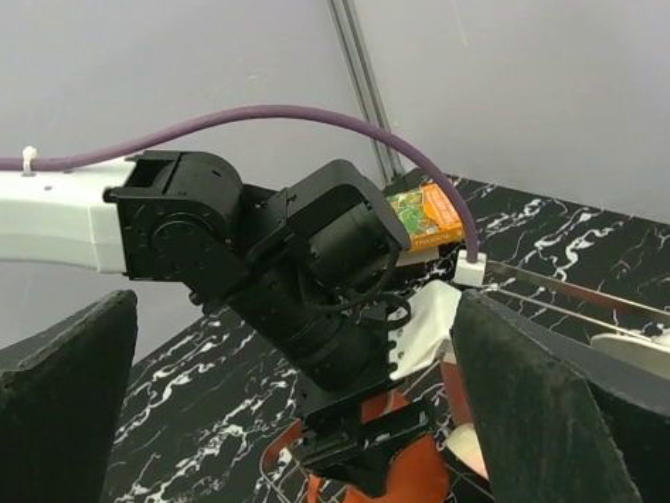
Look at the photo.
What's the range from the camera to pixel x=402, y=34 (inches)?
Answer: 34.0
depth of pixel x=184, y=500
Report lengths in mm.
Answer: 587
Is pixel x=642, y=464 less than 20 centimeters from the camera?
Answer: Yes
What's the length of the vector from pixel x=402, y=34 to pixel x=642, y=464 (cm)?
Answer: 87.5
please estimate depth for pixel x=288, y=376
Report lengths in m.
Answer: 0.694
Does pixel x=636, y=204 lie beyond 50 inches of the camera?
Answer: No
